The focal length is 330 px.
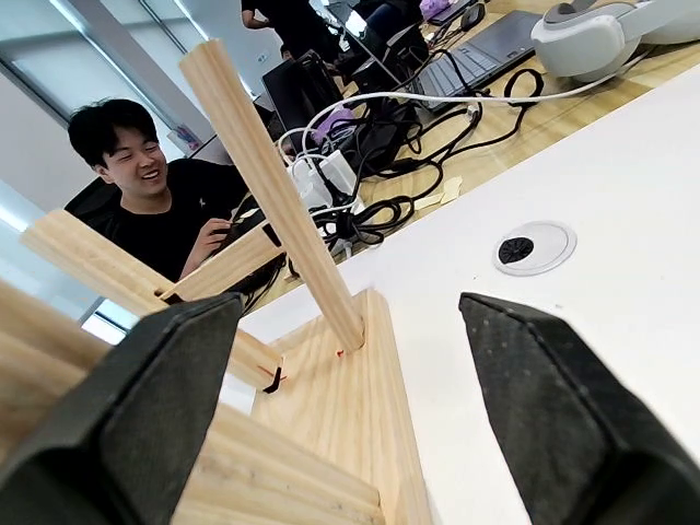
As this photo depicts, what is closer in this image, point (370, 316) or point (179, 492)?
point (179, 492)

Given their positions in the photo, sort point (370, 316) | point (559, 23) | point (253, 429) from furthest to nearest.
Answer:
point (559, 23)
point (370, 316)
point (253, 429)

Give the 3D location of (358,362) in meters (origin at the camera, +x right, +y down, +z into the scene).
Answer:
(0.007, 0.064, 0.263)

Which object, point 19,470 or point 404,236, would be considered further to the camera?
point 404,236

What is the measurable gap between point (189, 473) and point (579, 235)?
27.3cm

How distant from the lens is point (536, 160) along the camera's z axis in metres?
0.329

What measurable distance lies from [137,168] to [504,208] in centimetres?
99.3

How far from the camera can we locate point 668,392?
154 millimetres

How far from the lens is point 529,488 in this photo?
6.7 cm

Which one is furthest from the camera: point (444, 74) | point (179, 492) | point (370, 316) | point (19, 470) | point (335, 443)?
point (444, 74)

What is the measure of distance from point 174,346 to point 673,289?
9.56 inches

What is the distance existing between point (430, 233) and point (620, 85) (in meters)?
0.246

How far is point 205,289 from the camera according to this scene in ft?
0.835

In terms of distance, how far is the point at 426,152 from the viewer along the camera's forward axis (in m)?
0.523

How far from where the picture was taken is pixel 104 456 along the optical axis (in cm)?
5.1

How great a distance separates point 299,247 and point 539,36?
0.395 meters

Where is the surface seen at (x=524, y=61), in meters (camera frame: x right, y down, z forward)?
(0.284, -0.357, 0.538)

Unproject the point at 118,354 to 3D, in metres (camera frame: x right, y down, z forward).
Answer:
(-0.043, 0.014, 0.063)

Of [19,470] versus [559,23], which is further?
[559,23]

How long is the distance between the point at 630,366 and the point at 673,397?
22 millimetres

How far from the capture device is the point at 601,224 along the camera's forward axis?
0.237 metres

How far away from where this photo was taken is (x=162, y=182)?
100.0 centimetres

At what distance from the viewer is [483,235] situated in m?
0.302
